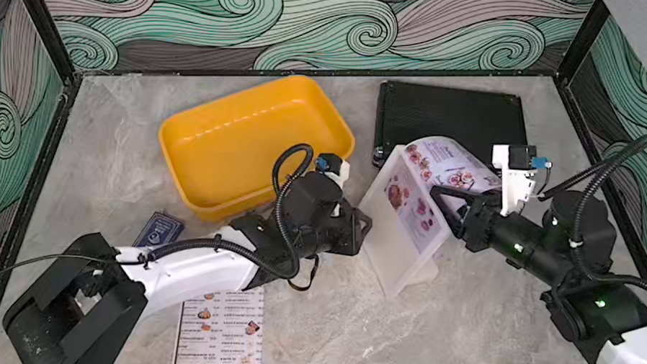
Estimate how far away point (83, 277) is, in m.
0.505
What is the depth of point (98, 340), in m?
0.439
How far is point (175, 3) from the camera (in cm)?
114.4
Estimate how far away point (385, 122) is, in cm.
106.7
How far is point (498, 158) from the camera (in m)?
0.678
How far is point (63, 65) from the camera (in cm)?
122.7
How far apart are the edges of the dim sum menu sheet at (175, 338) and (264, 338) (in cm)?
14.4
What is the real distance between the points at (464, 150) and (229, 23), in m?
0.602
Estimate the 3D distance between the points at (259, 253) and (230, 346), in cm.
31.4
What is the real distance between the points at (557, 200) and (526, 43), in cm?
72.8
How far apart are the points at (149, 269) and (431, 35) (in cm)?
90.9
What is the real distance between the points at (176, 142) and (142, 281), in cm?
62.2
